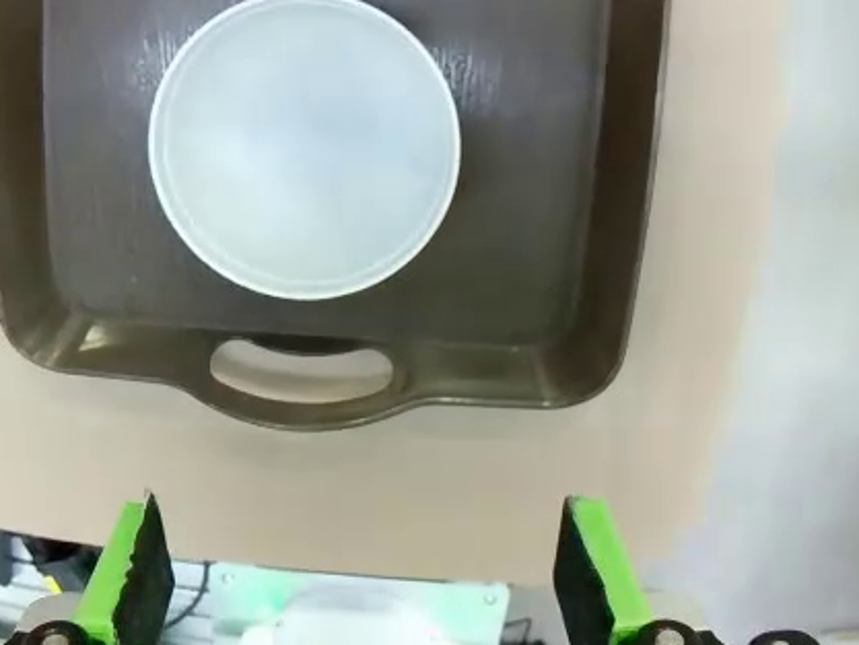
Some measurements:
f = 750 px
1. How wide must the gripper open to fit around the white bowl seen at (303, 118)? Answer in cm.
Best guess: 11.5 cm.
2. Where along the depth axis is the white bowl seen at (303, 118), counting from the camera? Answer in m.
The white bowl seen at (303, 118) sits about 0.306 m away.
